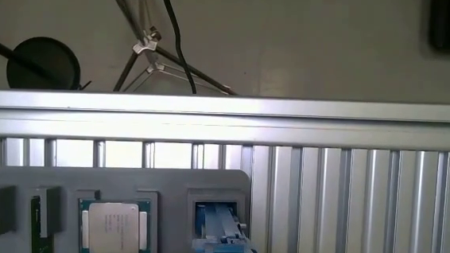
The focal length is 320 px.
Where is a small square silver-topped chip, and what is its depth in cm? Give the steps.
Pixel: (113, 222)
Edges: (89, 230), (138, 230)
Size in the image = 138 - 89 = 49 px
Actual size: about 3.7 cm
Distance from the camera = focal length * actual size / size in the image = 320 * 3.7 / 49 = 24.2 cm
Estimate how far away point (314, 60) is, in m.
1.069
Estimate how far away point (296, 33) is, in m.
1.071
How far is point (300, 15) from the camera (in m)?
1.073
